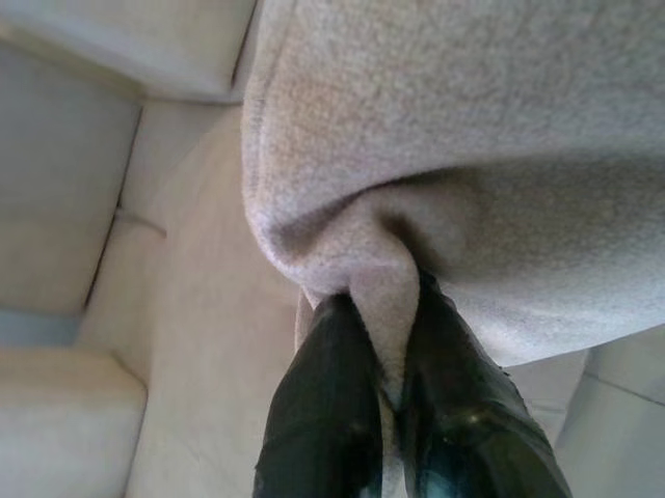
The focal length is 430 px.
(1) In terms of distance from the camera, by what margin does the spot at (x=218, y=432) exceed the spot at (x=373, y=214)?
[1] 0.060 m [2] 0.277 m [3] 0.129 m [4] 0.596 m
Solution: 4
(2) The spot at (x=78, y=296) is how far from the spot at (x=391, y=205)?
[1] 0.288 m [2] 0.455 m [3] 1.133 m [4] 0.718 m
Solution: 3
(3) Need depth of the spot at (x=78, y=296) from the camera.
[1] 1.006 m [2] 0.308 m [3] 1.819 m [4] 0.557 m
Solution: 1
